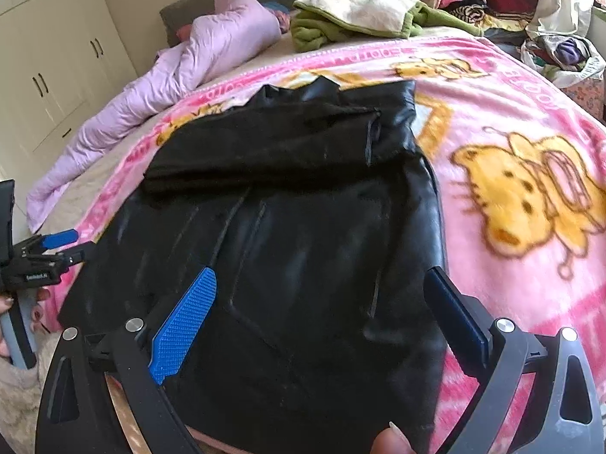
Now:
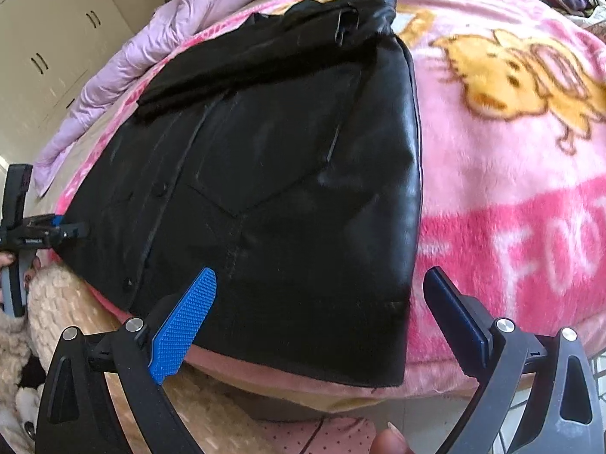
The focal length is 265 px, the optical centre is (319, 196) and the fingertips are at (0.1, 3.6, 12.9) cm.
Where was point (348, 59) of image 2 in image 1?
[372, 174]
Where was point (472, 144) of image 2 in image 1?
[489, 284]
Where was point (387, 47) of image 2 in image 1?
[415, 172]
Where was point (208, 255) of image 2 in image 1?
[257, 384]
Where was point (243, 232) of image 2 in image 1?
[292, 370]
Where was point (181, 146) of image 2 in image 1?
[205, 255]
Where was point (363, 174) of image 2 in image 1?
[402, 330]
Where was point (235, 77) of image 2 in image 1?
[255, 176]
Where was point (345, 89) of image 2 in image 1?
[377, 222]
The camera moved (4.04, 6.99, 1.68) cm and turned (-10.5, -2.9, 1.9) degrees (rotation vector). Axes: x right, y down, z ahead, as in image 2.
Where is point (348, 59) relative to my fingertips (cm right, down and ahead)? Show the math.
In image 1: (372, 174)
Lens distortion: too large to triangulate
Estimated depth ≈ 24.8 cm
Right of the camera ≈ 3.0 cm
Down from the camera ≈ -14.3 cm
From the fingertips = (right, down, depth) - fingertips = (3.0, -14.3, 24.8) - (0.1, 3.6, 12.9) = (2.9, -17.9, 11.9) cm
Between the fingers? no
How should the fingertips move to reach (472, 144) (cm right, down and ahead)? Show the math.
In image 1: (489, 284)
Lens distortion: too large to triangulate
Estimated depth ≈ 15.5 cm
Right of the camera ≈ 10.4 cm
Down from the camera ≈ -3.6 cm
From the fingertips = (right, down, depth) - fingertips = (10.4, -3.6, 15.5) - (0.1, 3.6, 12.9) = (10.3, -7.2, 2.6) cm
Between the fingers? no
